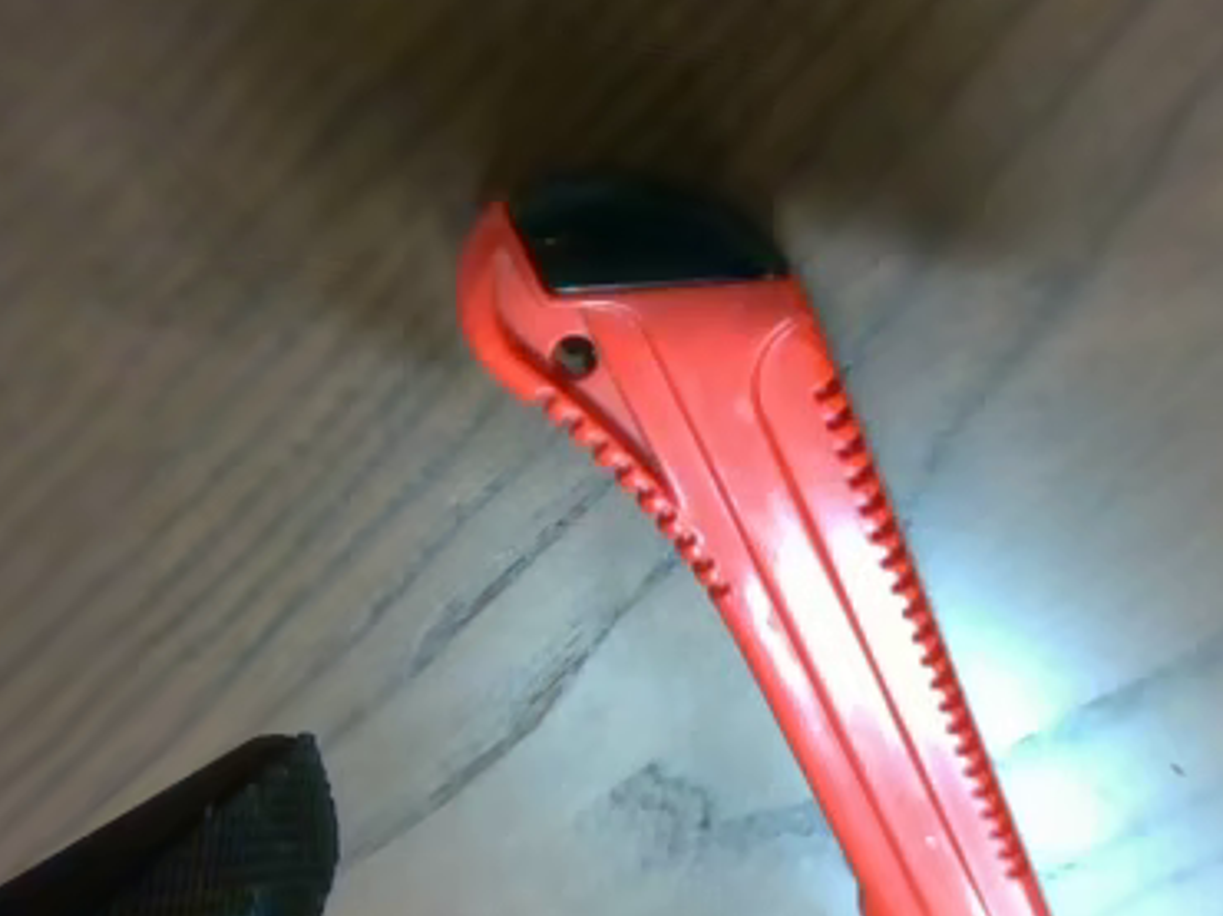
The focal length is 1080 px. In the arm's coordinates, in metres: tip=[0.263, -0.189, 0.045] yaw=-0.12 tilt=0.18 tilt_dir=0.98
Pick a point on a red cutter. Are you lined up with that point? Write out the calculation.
Red cutter: pixel (758, 547)
Spot straight below the gripper: (736, 611)
Gap right in the image ≈ 0.003 m
Gap up in the image ≈ 0.008 m
Image right, in the arm's axes = (cos(yaw), sin(yaw)) = (cos(-0.12), sin(-0.12)) = (0.993, -0.120)
Image up, in the arm's axes = (-sin(yaw), cos(yaw)) = (0.120, 0.993)
Move = gap right * image right + gap up * image up = 0.003 * (0.993, -0.120) + 0.008 * (0.120, 0.993) = (0.004, 0.008) m
Target = tip + move = (0.263, -0.189) + (0.004, 0.008) = (0.267, -0.181) m
Length of the move = sqrt(0.004^2 + 0.008^2) = 0.009 m
Lined up (within 0.02 m)? 0.009 < 0.02, so yes
